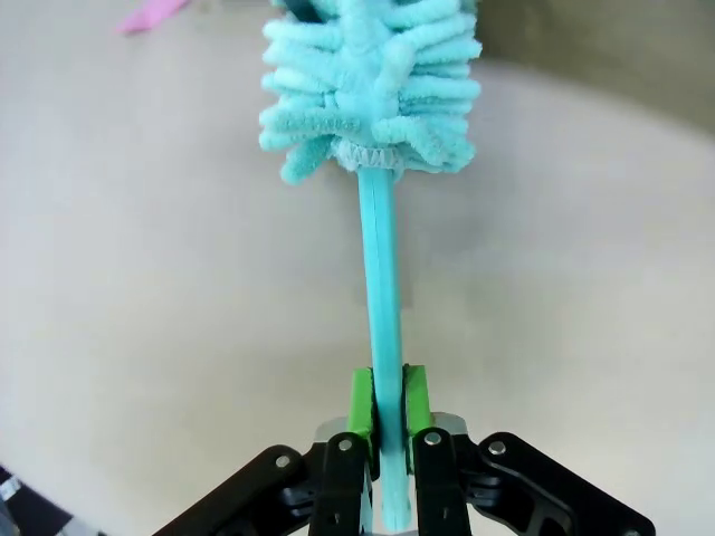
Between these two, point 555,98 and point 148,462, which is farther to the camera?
point 148,462

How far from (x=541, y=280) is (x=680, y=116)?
4.89 inches

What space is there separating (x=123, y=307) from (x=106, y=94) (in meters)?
0.129

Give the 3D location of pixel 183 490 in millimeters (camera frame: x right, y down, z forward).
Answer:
(-128, 155, 244)

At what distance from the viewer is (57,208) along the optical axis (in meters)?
0.209

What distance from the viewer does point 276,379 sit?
212mm

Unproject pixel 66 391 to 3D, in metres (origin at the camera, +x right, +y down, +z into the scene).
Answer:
(-0.224, 0.089, 0.241)

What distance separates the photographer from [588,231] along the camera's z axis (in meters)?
0.177

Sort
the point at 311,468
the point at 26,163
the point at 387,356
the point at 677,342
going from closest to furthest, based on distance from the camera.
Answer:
the point at 311,468 → the point at 387,356 → the point at 677,342 → the point at 26,163

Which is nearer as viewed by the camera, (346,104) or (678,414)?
(346,104)

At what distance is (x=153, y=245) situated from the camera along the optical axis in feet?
0.672

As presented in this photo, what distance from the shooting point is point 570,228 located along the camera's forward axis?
0.583 ft

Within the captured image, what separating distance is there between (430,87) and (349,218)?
83 mm

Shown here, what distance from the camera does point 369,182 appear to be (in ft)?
0.407

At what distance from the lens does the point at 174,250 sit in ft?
0.669

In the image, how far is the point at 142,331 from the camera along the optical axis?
8.57 inches

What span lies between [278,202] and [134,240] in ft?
0.300

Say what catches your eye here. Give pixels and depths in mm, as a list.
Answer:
- duster (374, 84): 112 mm
- pink scrap (151, 15): 176 mm
